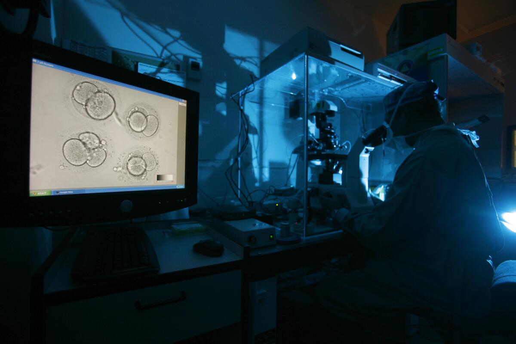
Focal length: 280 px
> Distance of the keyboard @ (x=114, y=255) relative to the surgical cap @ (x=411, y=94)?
~132.6 cm
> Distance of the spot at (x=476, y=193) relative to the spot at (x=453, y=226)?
~14.9 cm
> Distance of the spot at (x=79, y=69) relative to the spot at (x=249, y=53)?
~113.1 cm
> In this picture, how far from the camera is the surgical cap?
~125.4 cm
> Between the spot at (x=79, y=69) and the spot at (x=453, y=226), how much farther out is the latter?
~22.6 cm
